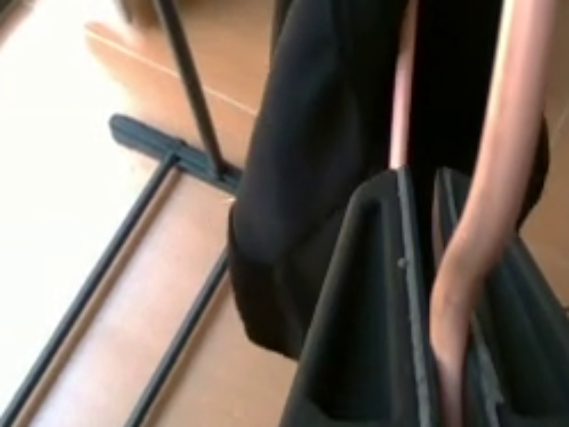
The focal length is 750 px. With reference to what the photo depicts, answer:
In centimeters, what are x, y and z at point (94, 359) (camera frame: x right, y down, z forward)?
(-27.3, 21.4, 111.8)

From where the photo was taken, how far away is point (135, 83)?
1.30 meters

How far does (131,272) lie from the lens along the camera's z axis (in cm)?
116.5

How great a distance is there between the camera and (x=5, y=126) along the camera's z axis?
4.228 ft

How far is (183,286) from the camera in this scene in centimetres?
114.7

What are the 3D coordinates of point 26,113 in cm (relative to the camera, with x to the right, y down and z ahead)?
(-42.5, -16.7, 129.7)

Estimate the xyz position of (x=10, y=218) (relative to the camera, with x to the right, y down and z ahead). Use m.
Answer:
(-0.425, 0.008, 1.220)

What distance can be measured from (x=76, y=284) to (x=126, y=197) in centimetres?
15.5

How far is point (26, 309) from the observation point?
1.16m

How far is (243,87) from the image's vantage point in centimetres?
128.5

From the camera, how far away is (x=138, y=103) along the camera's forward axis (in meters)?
1.28

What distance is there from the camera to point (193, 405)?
3.540 feet

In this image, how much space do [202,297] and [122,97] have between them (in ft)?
1.28

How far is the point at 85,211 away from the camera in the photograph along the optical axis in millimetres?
1210

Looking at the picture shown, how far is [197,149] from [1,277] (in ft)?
1.17
